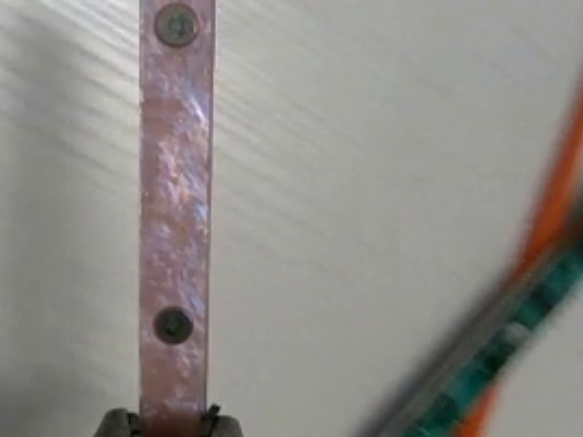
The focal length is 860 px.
**Question:** How far back from the lens is point (581, 142)?
**Answer:** 23.7 centimetres.

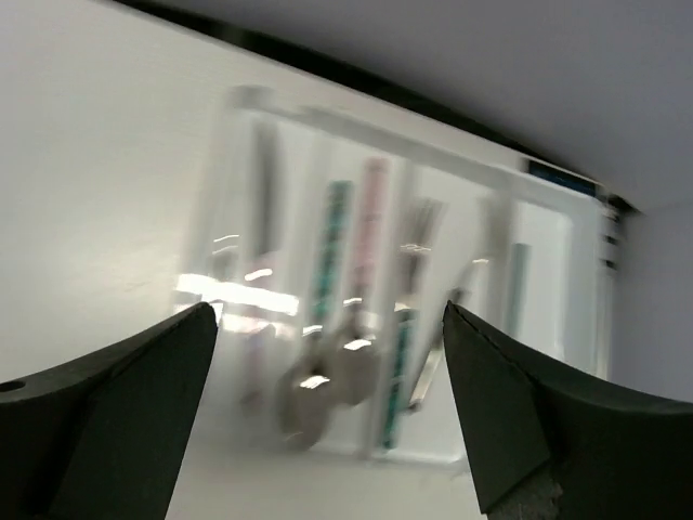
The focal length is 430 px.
**Question:** How far back from the lens is point (198, 286)?
**Answer:** 32.0 centimetres.

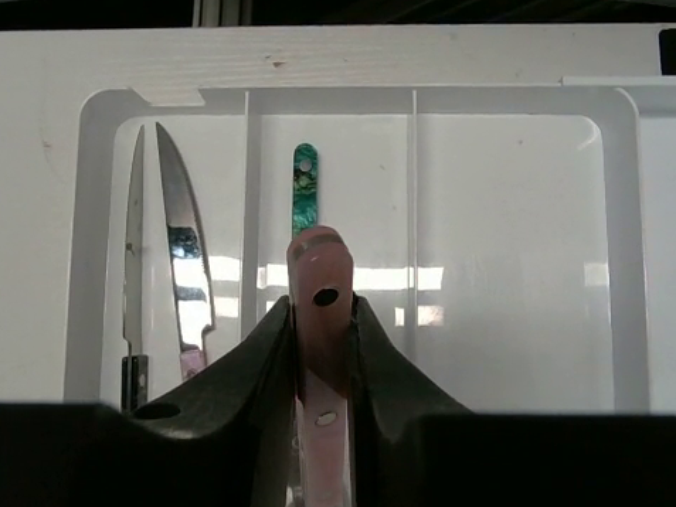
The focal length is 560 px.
**Question:** How far back from the lens is point (420, 119)?
**Answer:** 29.1 centimetres.

